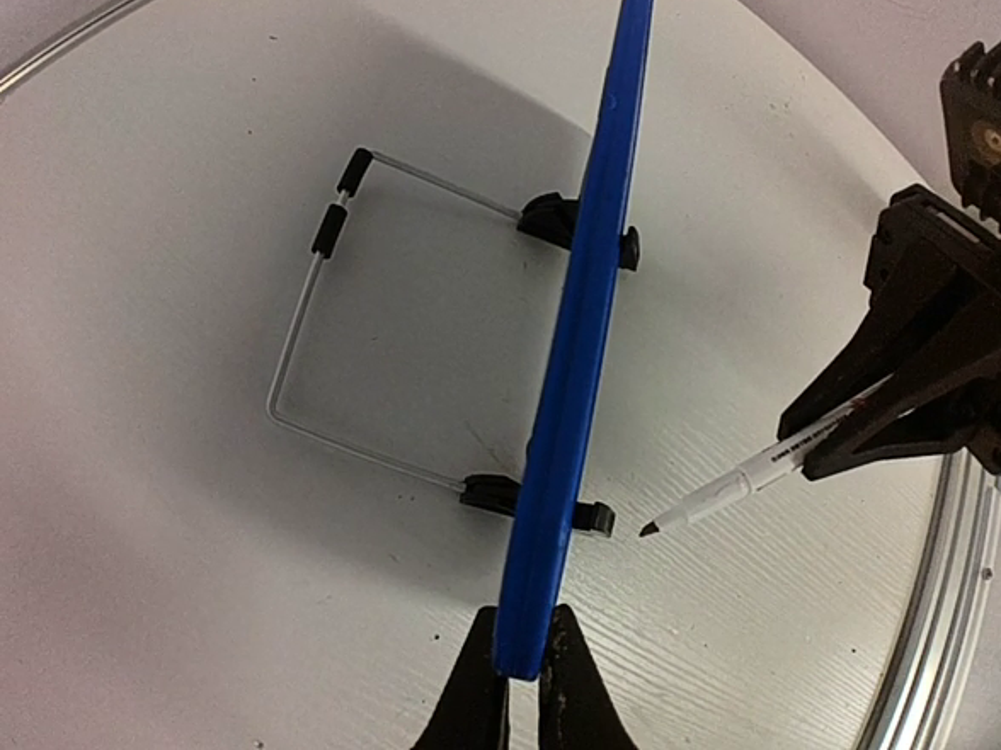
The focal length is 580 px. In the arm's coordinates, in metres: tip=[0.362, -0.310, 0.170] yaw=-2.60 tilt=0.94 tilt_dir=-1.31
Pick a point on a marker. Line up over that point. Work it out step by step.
Marker: at (785, 456)
Going straight down, the gripper lands at: (400, 597)
Offset right in the image ≈ 0.090 m
Offset up in the image ≈ 0.041 m
Image right, in the arm's axes = (cos(yaw), sin(yaw)) = (cos(-2.60), sin(-2.60)) = (-0.857, -0.516)
Image up, in the arm's axes = (-sin(yaw), cos(yaw)) = (0.516, -0.857)
Move = offset right × image right + offset up × image up = 0.090 × (-0.857, -0.516) + 0.041 × (0.516, -0.857) = (-0.056, -0.082) m
New position = tip + move = (0.362, -0.310) + (-0.056, -0.082) = (0.306, -0.392) m
Length of the move = √((-0.056)² + (-0.082)²) = 0.099 m
Already lined up (within 0.02 m)? 0.099 ≥ 0.02, so no
